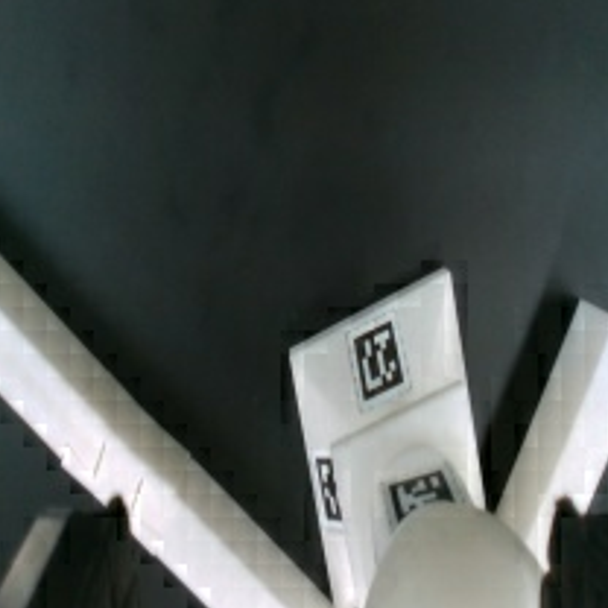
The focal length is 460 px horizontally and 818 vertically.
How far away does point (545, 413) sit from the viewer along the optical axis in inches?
9.42

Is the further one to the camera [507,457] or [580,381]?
[507,457]

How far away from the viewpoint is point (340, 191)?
23.8 centimetres

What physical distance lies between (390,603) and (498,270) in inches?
5.80

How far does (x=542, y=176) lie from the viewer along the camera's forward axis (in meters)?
0.24

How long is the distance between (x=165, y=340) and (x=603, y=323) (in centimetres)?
21.9

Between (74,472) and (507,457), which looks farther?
(507,457)

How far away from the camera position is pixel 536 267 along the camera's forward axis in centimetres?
24.1

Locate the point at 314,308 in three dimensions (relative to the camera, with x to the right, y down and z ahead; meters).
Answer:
(0.005, 0.001, 0.244)

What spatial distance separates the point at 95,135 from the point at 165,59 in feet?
0.14

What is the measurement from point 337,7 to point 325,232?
0.208ft

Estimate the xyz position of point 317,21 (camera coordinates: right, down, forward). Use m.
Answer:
(0.007, -0.079, 0.231)

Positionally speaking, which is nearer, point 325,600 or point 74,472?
point 74,472

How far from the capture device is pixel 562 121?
23.4cm

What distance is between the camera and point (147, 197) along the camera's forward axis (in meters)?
0.24

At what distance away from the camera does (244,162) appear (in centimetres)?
23.7

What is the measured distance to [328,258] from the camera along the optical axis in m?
0.24

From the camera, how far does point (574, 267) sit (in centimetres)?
24.1

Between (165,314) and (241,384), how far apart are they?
4.5 cm

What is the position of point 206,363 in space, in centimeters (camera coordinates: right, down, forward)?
(-5.2, 1.8, 24.7)

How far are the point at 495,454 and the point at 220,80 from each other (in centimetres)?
18.3
